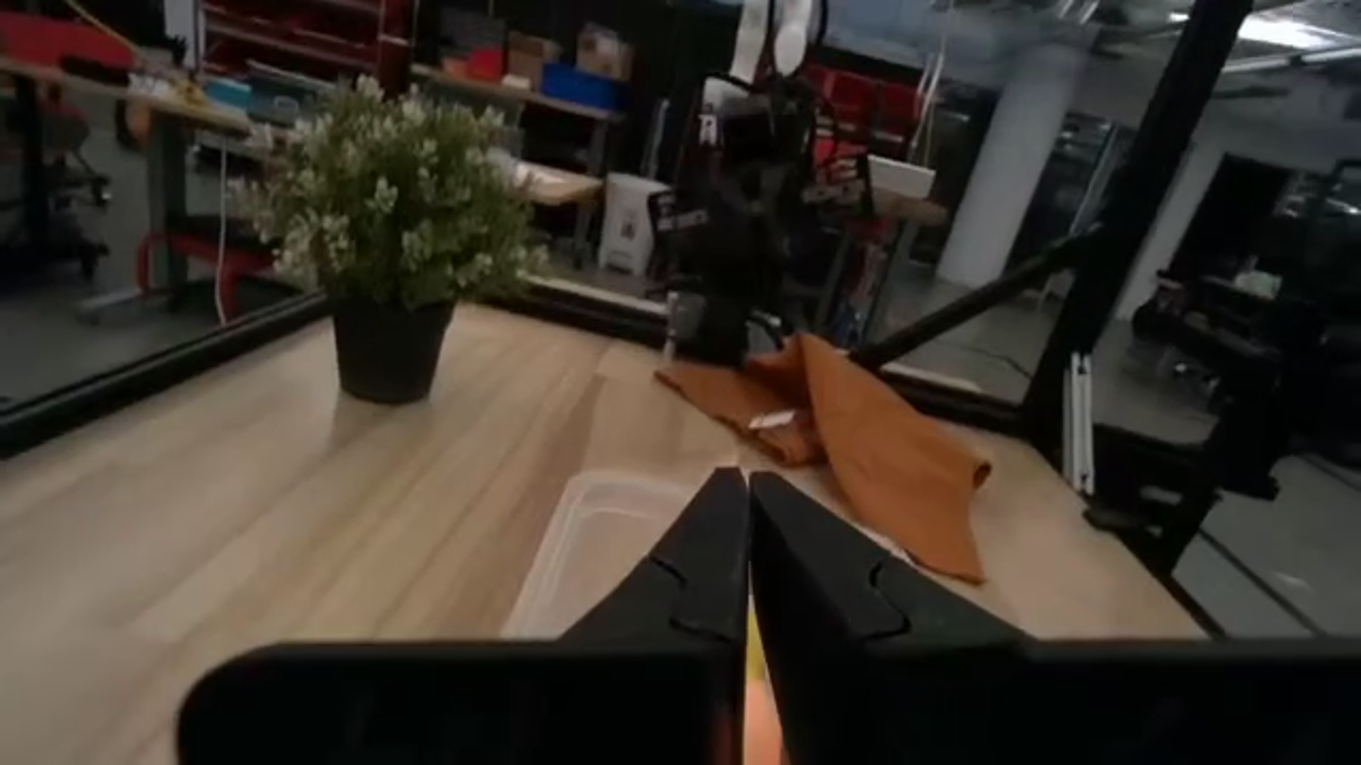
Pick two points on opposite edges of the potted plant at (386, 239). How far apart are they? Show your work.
Real size ≈ 14.5 cm
Endpoints: (307, 283), (510, 172)
Apparent size = sqrt((510 - 307)^2 + (283 - 172)^2) = 231 px
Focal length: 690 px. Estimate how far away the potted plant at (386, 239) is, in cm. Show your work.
Depth = focal length * real size / apparent size = 690 * 14.5 / 231 = 43.3 cm
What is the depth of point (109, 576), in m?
0.304
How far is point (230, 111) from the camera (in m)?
2.172
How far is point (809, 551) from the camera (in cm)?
7.8
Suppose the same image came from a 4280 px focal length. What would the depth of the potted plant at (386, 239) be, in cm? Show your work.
Depth = focal length * real size / apparent size = 4280 * 14.5 / 231 = 268.7 cm
